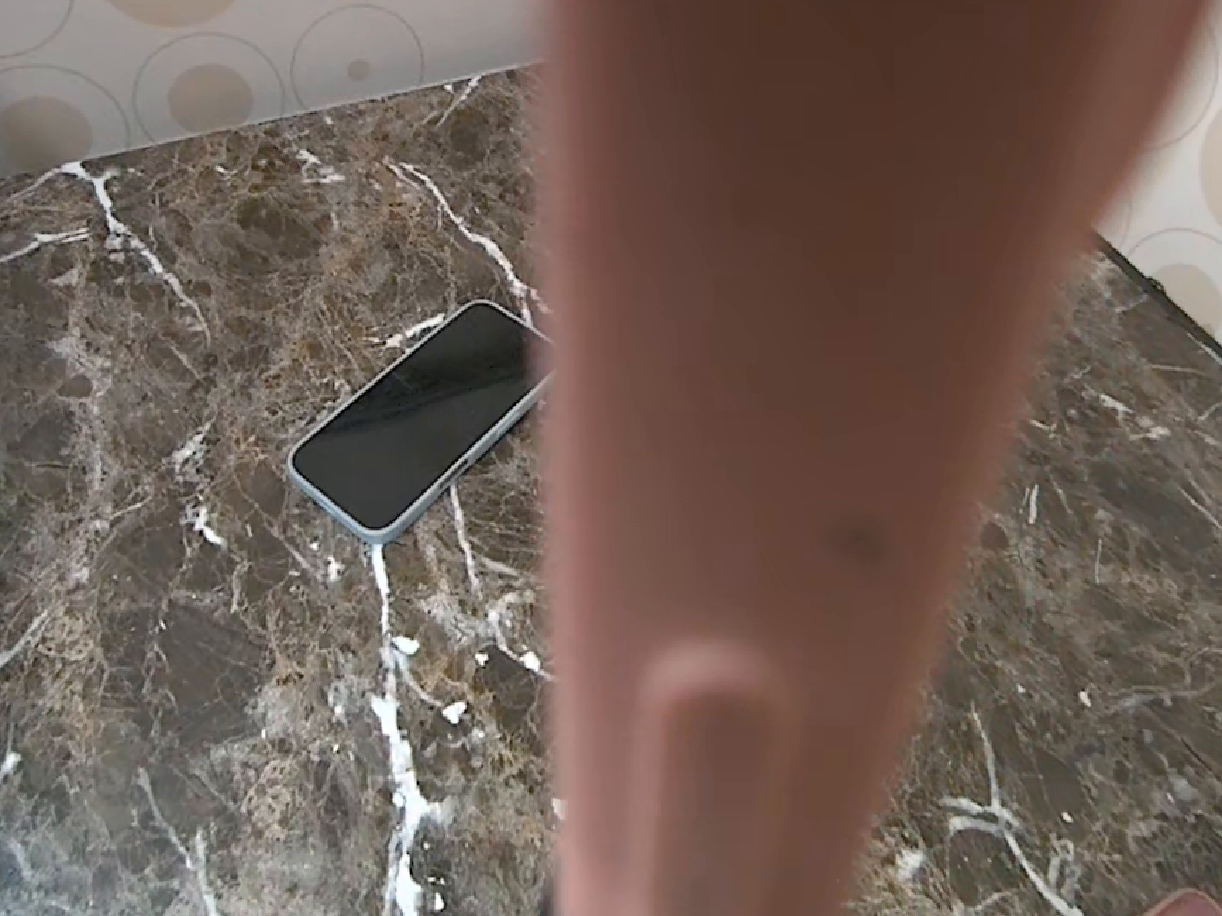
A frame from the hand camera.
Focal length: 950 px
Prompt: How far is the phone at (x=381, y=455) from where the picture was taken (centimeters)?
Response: 49.9cm

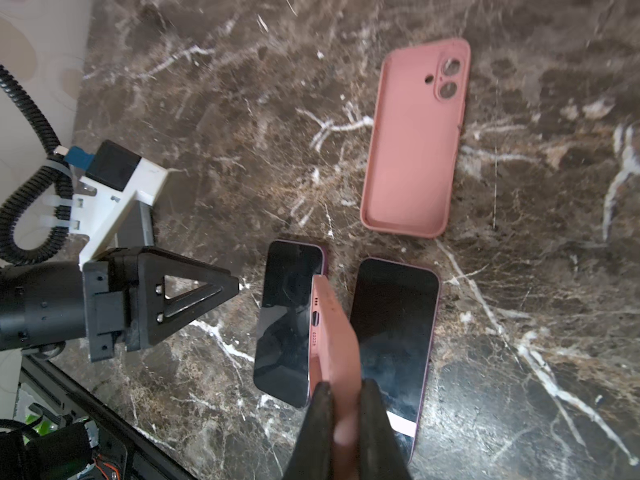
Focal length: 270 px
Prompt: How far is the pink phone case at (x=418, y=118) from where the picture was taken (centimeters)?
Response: 23.3cm

